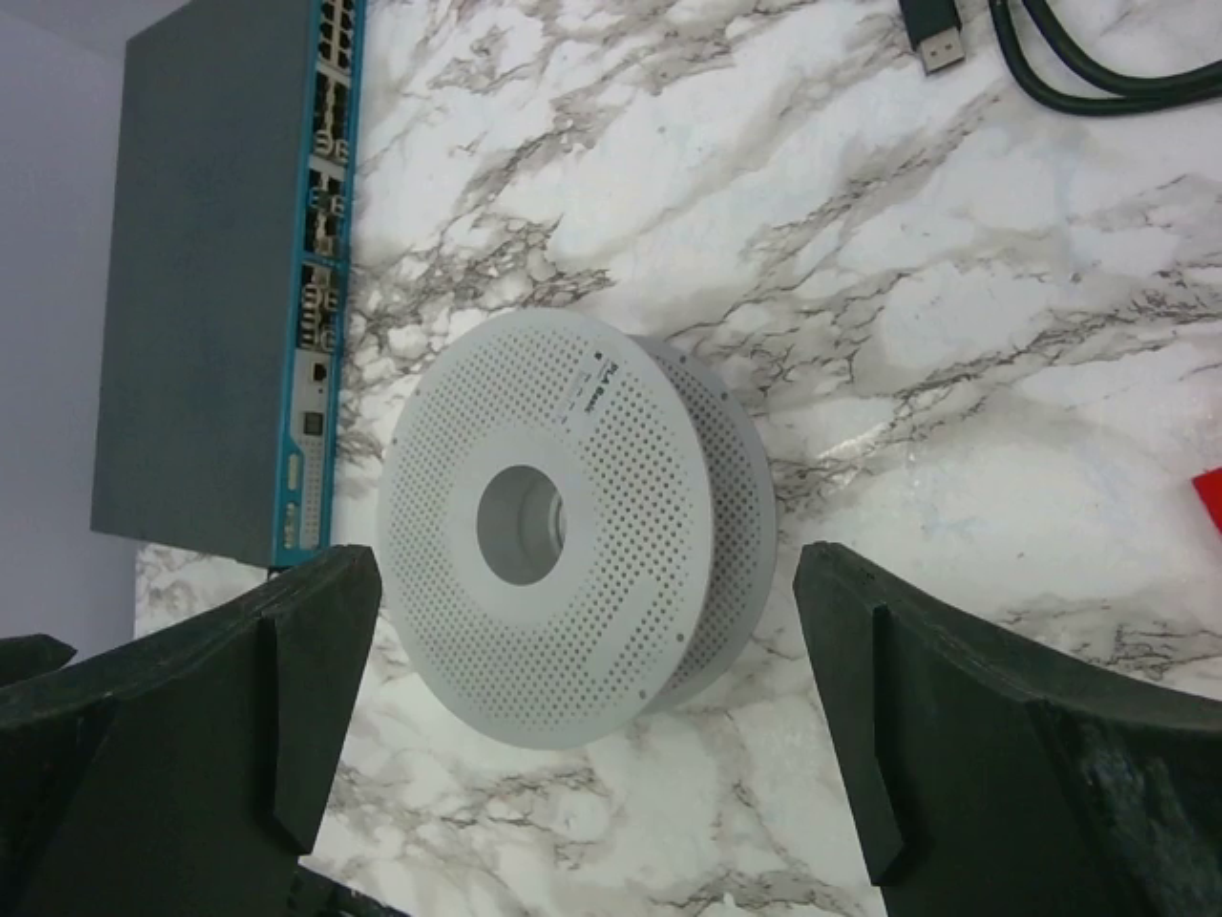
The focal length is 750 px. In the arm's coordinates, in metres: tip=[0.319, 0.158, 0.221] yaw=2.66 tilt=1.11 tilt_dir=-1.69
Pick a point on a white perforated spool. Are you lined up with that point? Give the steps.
White perforated spool: pixel (548, 660)
Where the gripper would land if it went straight down: (882, 554)
Error right in the picture ~ -0.128 m
Error up in the picture ~ -0.045 m
Picture right, in the arm's axes = (cos(yaw), sin(yaw)) = (cos(2.66), sin(2.66)) = (-0.886, 0.463)
Picture up, in the arm's axes = (-sin(yaw), cos(yaw)) = (-0.463, -0.886)
Move = error right * picture right + error up * picture up = -0.128 * (-0.886, 0.463) + (-0.045) * (-0.463, -0.886) = (0.134, -0.019) m
Goal = tip + move = (0.319, 0.158) + (0.134, -0.019) = (0.453, 0.139) m
Distance to move = sqrt(0.134**2 + (-0.019)**2) = 0.135 m
Lined up (within 0.02 m)? 0.135 >= 0.02, so no
